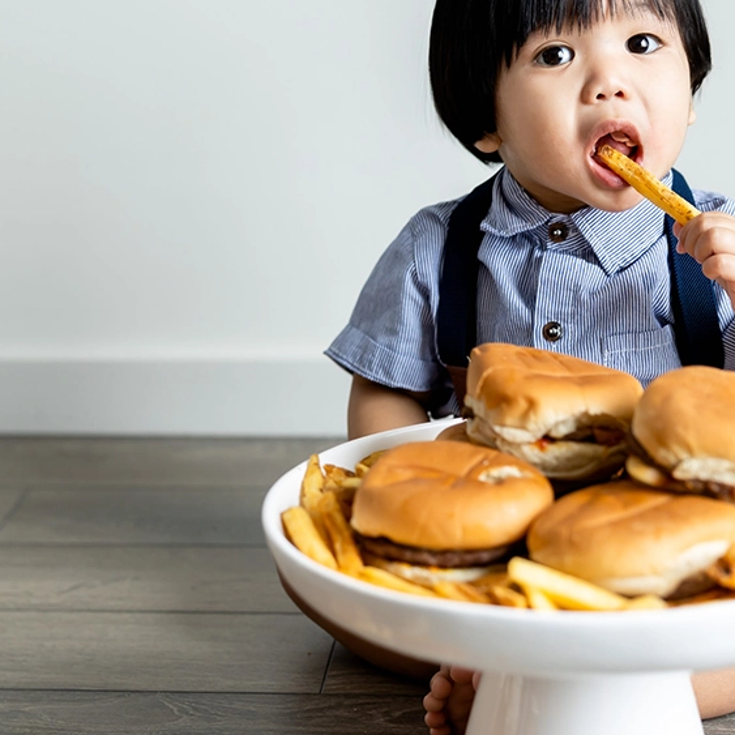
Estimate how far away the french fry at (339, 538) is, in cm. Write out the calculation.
Edge pixels: (323, 492), (356, 576)
Actual size ≈ 4.9 cm
Size in the image = √((356 − 323)² + (576 − 492)²) = 90 px
Focal length ≈ 1270 px
Depth = focal length × actual size / size in the image = 1270 × 4.9 / 90 = 69.1 cm
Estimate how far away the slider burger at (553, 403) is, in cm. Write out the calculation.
Edge pixels: (465, 384), (629, 428)
Actual size ≈ 9.5 cm
Size in the image = √((629 − 465)² + (428 − 384)²) = 170 px
Depth = focal length × actual size / size in the image = 1270 × 9.5 / 170 = 71.0 cm
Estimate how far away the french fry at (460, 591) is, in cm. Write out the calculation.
Edge pixels: (430, 587), (489, 597)
Actual size ≈ 3.0 cm
Size in the image = √((489 − 430)² + (597 − 587)²) = 60 px
Depth = focal length × actual size / size in the image = 1270 × 3.0 / 60 = 63.5 cm
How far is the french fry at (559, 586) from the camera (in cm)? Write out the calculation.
Edge pixels: (507, 565), (623, 607)
Actual size ≈ 5.9 cm
Size in the image = √((623 − 507)² + (607 − 565)²) = 123 px
Depth = focal length × actual size / size in the image = 1270 × 5.9 / 123 = 60.9 cm
